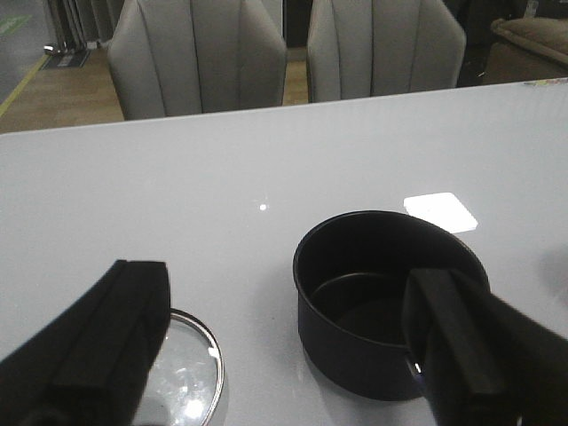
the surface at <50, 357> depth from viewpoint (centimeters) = 7.5
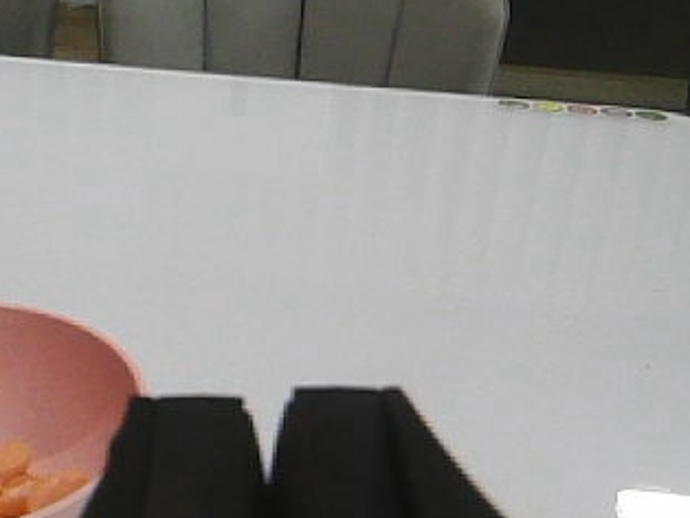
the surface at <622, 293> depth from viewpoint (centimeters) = 62.0
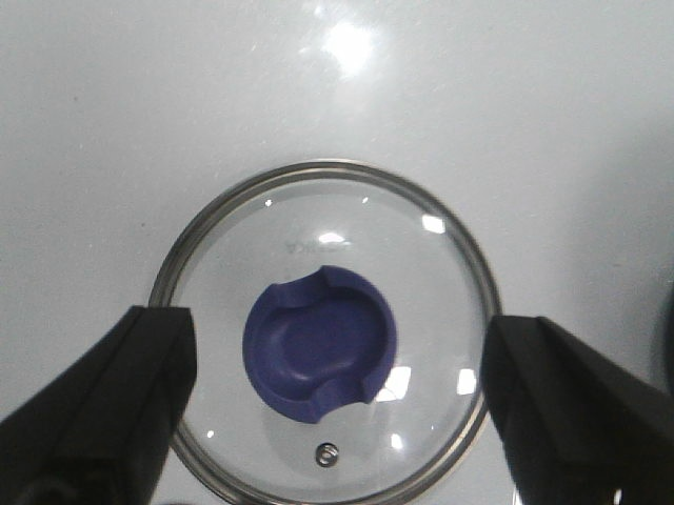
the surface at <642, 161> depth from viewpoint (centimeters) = 26.3
